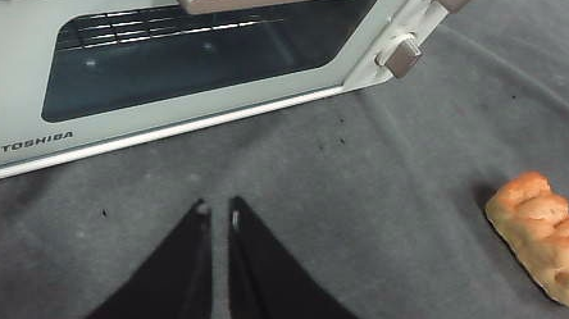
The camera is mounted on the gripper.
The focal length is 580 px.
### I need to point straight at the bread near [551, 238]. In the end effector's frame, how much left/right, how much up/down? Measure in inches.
right by 9.7 inches, down by 7.8 inches

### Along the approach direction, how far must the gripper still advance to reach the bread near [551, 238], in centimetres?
26.5 centimetres

